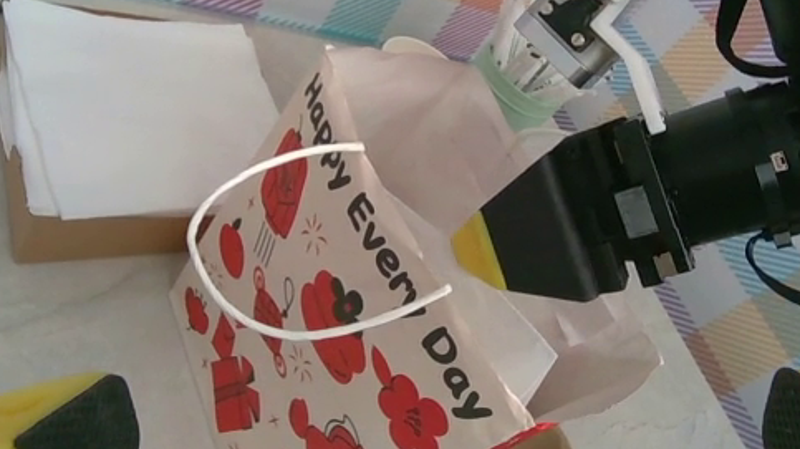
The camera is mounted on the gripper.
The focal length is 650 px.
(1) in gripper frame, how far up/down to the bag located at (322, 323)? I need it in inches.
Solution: down: 6.1 inches
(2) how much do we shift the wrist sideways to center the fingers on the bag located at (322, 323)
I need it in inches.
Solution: left: 2.5 inches
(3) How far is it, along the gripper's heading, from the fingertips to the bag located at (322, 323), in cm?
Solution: around 20.0 centimeters
